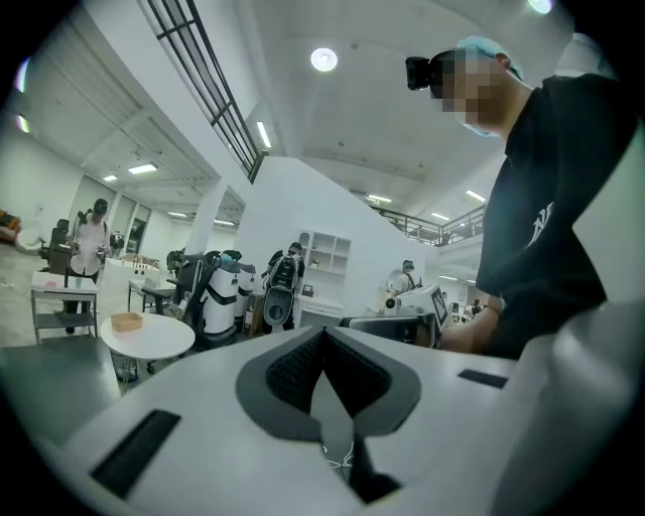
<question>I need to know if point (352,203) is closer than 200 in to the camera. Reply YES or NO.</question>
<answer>YES.</answer>
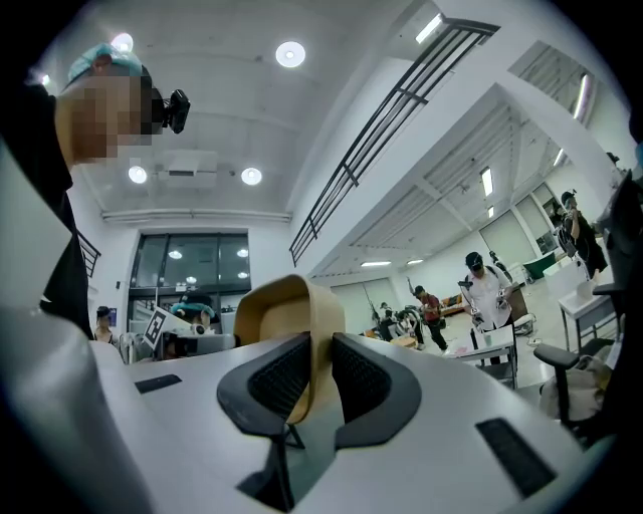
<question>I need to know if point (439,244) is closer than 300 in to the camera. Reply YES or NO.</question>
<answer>YES.</answer>
